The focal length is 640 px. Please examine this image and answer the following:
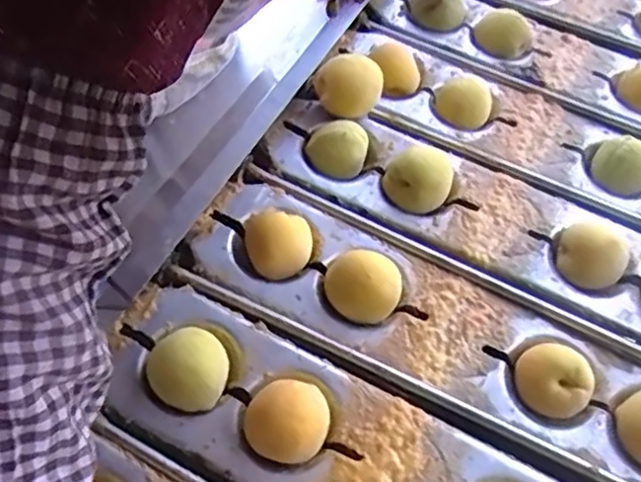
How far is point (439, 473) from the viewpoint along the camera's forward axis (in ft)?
1.65

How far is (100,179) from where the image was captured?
0.967 feet

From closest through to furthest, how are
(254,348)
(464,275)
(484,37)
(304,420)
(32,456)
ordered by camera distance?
(32,456) → (304,420) → (254,348) → (464,275) → (484,37)

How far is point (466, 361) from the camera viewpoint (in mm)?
559

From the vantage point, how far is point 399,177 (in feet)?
2.13

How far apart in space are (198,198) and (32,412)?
340 millimetres

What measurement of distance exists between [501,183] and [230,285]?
30.1 centimetres

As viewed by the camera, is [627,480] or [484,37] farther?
[484,37]

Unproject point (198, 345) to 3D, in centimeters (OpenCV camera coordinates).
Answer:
(-9.7, 8.3, 51.1)

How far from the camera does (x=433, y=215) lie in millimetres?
641

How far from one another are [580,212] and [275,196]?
12.22 inches

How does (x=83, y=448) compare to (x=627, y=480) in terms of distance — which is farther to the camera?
(x=627, y=480)

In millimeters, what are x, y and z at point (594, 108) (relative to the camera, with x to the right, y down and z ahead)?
(317, -154, 745)

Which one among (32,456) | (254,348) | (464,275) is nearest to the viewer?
(32,456)

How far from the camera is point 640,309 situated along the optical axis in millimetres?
607

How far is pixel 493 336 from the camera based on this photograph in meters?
0.57

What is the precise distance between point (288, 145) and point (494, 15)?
13.46 inches

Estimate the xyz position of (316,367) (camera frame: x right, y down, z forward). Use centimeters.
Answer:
(-0.4, 10.7, 54.4)

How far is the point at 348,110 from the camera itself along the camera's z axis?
26.29 inches

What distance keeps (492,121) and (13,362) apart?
0.58m

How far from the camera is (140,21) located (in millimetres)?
264

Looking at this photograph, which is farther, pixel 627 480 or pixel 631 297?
pixel 631 297

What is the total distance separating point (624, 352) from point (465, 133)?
27.6cm
